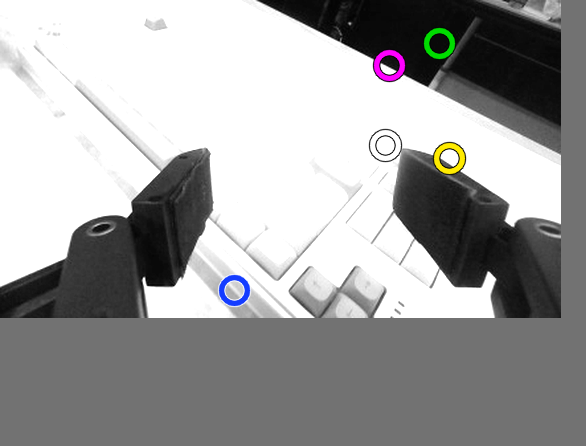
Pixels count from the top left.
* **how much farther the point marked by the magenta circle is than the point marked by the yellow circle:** 1.39 m
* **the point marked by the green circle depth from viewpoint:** 1.46 m
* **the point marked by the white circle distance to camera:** 0.30 m
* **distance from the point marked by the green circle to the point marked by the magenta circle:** 0.30 m
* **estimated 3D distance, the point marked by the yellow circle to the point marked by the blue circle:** 0.27 m
